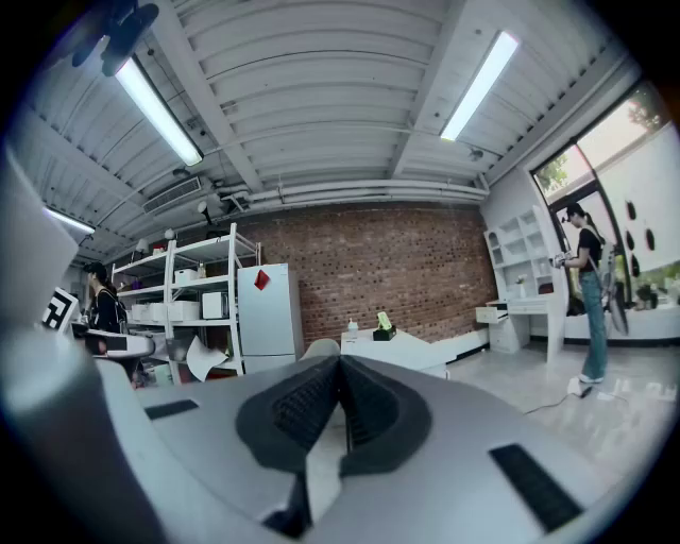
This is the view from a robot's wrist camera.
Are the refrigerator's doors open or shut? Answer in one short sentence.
The refrigerator's doors are shut.
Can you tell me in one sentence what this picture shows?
It is a fisheye view past a gripper's dark fingers into a bright room with a brick wall, white shelves, a refrigerator, a desk and two people wearing black caps.
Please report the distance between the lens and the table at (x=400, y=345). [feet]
The table at (x=400, y=345) sits about 3.5 feet away.
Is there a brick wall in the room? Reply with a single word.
Yes
